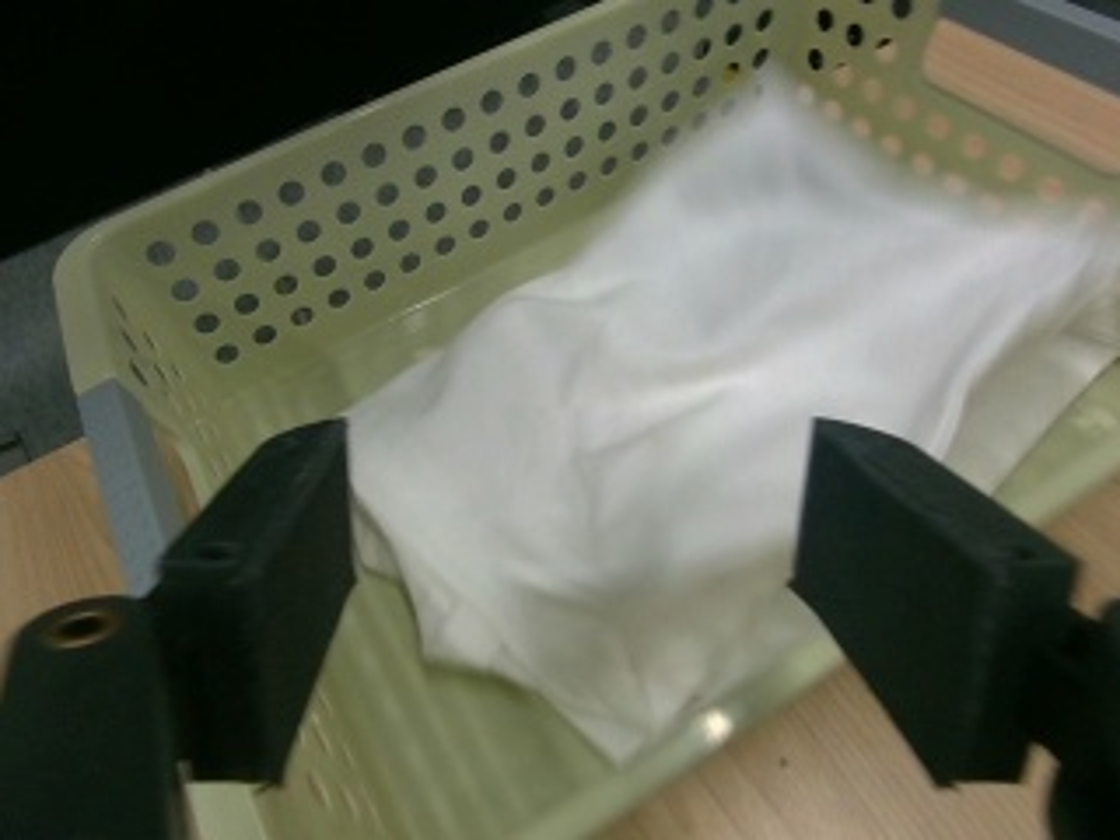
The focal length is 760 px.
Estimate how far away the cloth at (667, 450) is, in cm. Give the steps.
Real size ≈ 21.7 cm
Edges: (423, 645), (974, 207)
Size in pixels = sqrt((974 - 423)^2 + (645 - 207)^2) = 704 px
Distance = focal length * real size / size in pixels = 760 * 21.7 / 704 = 23.4 cm
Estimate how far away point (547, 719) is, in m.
0.205
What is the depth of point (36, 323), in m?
1.289
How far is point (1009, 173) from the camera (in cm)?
25.0
